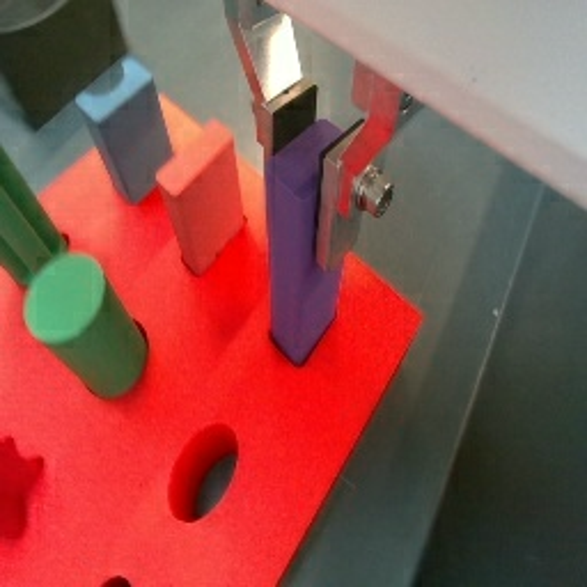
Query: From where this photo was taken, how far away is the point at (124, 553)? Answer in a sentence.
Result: The z-distance from the camera to the point at (124, 553) is 15.5 centimetres.
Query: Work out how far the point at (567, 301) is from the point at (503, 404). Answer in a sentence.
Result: The distance separating the point at (567, 301) and the point at (503, 404) is roughly 5.6 centimetres.
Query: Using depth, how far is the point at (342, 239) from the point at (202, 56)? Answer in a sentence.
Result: The straight-line distance between the point at (342, 239) and the point at (202, 56) is 32.4 centimetres.
